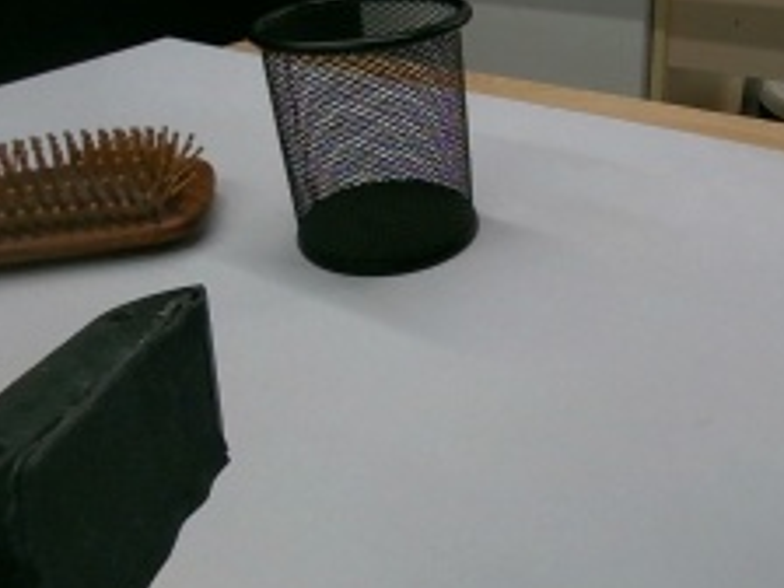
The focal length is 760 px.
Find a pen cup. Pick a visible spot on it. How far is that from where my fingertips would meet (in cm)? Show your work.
Where the fingertips would meet: at (547, 326), depth ≈ 11.2 cm
Pen cup: at (362, 54), depth ≈ 27.6 cm
Ahead = object depth − fingertip depth = 27.6 − 11.2 = 16.4 cm
Right of the fingertips ≈ -5.4 cm
Down from the fingertips ≈ -8.7 cm
Straight-line distance = √(ahead² + right² + down²) = √(16.4² + (-5.4)² + (-8.7)²) = 19.3 cm
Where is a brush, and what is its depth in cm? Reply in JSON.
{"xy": [78, 194], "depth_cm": 35.7}
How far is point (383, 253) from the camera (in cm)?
31.8
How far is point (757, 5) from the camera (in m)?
1.373
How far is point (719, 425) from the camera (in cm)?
23.7
